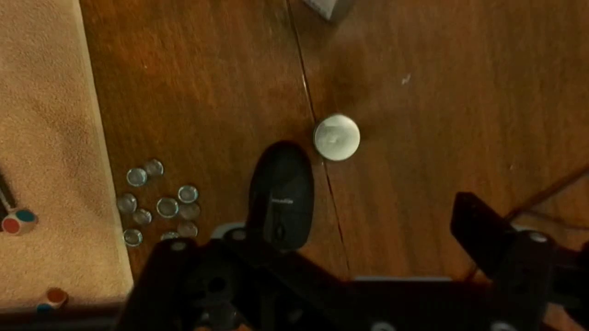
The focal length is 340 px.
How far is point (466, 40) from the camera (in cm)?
30.3
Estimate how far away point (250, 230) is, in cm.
11.8
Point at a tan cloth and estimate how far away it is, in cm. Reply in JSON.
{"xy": [45, 115], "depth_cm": 31.9}
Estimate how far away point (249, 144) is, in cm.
32.5
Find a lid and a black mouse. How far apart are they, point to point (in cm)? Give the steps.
Lid: pixel (337, 137), depth ≈ 31.0 cm
Black mouse: pixel (287, 184), depth ≈ 30.1 cm
Gap in the image plane ≈ 6.2 cm
Depth gap = 31.0 − 30.1 = 0.9 cm
Total distance = √(gap in the image plane² + depth gap²) = √(6.2² + 0.9²) = 6.3 cm
